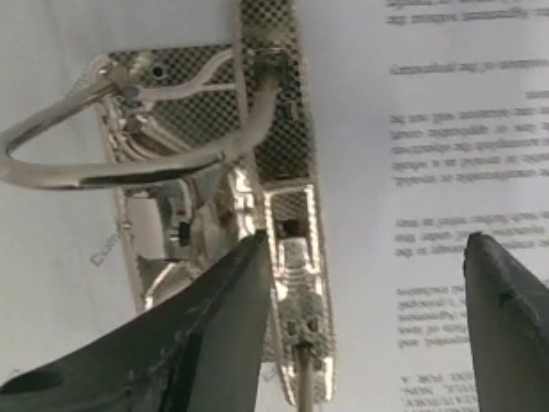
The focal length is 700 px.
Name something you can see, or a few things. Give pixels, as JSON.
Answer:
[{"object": "metal ring mechanism", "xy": [199, 166]}]

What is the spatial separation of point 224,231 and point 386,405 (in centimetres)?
7.6

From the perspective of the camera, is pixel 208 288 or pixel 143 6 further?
pixel 143 6

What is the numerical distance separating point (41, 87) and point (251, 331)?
9.2 cm

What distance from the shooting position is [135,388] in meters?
0.08

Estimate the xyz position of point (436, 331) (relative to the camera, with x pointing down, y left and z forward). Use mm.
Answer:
(37, -47, 198)

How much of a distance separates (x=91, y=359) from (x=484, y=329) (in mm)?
67

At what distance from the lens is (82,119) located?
18.3cm

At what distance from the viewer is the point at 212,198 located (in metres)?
0.18

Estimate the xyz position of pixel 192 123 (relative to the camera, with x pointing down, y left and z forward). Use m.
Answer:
(-0.021, 0.020, 0.178)

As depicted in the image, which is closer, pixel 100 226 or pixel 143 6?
pixel 143 6

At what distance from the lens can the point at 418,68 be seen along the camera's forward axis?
0.17 m

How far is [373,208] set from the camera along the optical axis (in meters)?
0.18

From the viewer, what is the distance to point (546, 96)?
16.7 centimetres

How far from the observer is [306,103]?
0.566ft

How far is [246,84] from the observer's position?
0.557 feet

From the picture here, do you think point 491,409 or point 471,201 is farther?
point 471,201

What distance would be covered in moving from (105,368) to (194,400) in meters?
0.01
